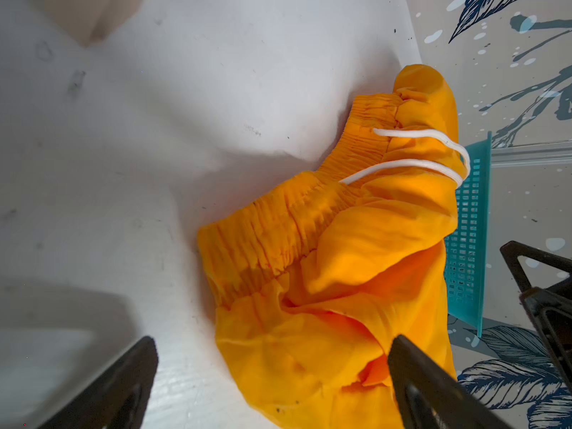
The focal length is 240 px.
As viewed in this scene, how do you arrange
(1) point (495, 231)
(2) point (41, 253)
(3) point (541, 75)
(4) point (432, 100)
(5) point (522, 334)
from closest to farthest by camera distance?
(2) point (41, 253), (4) point (432, 100), (3) point (541, 75), (5) point (522, 334), (1) point (495, 231)

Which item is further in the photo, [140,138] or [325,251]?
[325,251]

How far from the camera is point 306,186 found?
5.81 inches

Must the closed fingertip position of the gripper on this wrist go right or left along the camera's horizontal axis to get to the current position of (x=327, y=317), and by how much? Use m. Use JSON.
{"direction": "right", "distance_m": 0.026}

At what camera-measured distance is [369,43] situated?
273 millimetres

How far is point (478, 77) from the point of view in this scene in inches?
20.47

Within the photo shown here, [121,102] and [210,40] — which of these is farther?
[210,40]

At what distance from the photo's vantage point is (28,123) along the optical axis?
69mm

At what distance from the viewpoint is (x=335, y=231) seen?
0.137 meters

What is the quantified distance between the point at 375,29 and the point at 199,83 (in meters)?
0.270

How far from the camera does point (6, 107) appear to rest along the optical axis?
0.215ft

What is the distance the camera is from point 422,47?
466mm

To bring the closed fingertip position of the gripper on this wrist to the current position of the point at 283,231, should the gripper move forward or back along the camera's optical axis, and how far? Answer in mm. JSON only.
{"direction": "forward", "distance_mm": 35}

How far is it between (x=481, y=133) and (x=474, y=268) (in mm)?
416

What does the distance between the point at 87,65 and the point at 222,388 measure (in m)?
0.155

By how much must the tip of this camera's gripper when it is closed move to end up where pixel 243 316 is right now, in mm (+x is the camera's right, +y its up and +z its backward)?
(-13, 5, -16)

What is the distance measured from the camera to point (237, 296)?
0.382ft

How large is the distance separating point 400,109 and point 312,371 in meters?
0.208

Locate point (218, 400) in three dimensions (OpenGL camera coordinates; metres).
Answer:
(-0.038, -0.096, -0.134)

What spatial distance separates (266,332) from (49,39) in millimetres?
127

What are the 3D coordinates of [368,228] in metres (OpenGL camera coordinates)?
(0.046, -0.007, -0.141)

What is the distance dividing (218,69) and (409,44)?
41.7 centimetres

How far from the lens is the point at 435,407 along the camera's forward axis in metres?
0.071

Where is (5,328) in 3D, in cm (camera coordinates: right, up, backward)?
(-8.5, -3.2, -6.9)

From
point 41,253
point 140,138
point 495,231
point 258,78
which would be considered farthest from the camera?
point 495,231

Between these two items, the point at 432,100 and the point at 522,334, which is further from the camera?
the point at 522,334

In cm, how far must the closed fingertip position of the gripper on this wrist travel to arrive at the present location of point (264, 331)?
1.4
